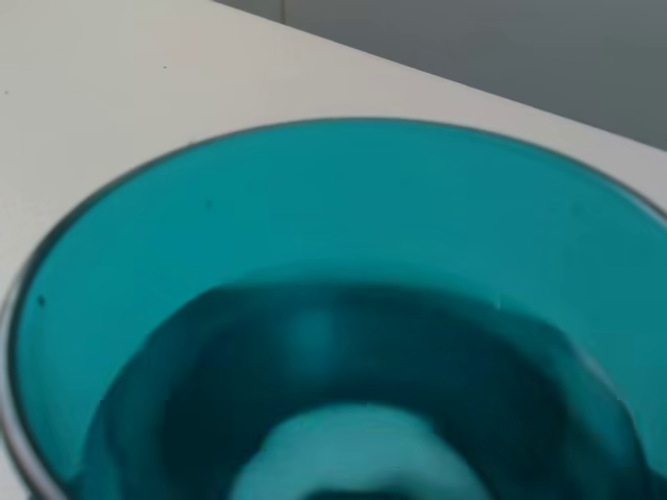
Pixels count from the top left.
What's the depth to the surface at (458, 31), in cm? 45.3cm
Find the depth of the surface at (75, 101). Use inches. 11.5in
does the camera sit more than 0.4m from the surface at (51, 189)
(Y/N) N
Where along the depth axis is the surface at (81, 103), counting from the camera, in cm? 29.1cm
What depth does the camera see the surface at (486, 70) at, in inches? 18.1in
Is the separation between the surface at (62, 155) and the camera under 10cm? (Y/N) N
